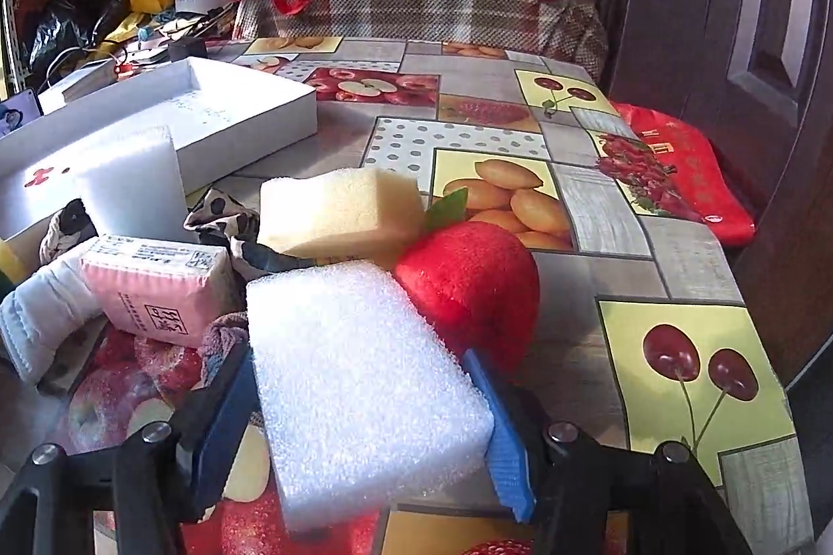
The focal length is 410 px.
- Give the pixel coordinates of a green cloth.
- I can't spot any green cloth.
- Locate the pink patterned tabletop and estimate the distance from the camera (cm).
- This image doesn't seem to have a pink patterned tabletop in it.
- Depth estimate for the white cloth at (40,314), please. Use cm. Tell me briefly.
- Relative to the camera, the white cloth at (40,314) sits at a depth of 15.9cm.
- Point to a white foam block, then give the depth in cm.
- (358,387), 10.0cm
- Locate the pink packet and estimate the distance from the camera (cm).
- (159,287), 15.9cm
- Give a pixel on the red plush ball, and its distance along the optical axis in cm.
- (471,287), 13.9cm
